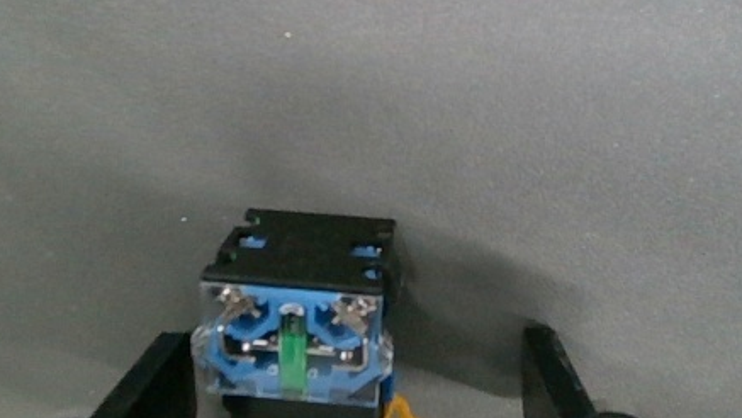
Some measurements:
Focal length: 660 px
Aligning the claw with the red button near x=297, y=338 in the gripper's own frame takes 1 centimetre to the left and 3 centimetres up.
